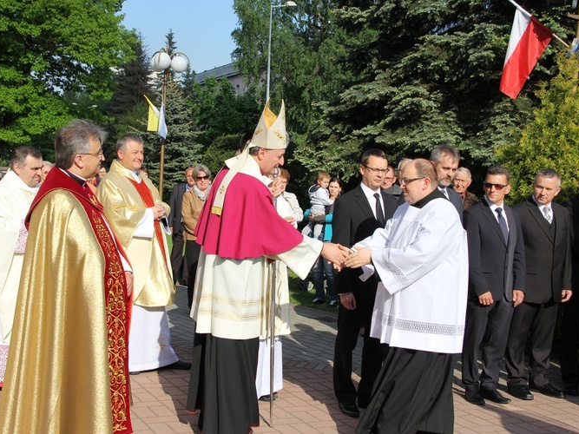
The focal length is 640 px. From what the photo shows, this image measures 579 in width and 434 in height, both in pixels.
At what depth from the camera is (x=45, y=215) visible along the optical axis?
3777mm

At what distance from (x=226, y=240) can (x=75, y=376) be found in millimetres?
1344

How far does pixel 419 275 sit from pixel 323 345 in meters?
3.84

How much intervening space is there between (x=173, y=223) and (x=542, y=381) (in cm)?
694

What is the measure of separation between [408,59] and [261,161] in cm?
1203

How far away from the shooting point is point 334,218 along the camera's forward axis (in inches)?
227

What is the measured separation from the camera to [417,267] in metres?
4.53

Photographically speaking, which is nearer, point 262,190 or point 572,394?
point 262,190

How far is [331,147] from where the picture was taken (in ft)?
58.8

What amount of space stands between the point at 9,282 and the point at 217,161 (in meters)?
30.9

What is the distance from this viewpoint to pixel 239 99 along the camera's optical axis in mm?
45123

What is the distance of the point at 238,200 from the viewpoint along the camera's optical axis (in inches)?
180

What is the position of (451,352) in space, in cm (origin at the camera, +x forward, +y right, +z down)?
(460, 116, 97)

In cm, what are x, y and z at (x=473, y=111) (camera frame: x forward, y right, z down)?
(1588, 453, -259)

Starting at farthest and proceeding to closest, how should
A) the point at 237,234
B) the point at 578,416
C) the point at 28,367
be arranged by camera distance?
the point at 578,416
the point at 237,234
the point at 28,367

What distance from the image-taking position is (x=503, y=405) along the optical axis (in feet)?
19.9

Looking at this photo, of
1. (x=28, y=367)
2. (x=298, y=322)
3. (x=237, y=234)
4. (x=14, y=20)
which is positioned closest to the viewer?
(x=28, y=367)

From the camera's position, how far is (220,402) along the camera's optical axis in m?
4.56

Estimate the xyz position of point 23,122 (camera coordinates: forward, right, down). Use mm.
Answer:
(29389, -12272, -4351)

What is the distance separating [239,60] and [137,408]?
3211 cm

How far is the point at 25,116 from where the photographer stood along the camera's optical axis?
98.1 feet

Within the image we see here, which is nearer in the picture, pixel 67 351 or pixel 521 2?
pixel 67 351

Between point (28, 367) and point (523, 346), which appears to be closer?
point (28, 367)
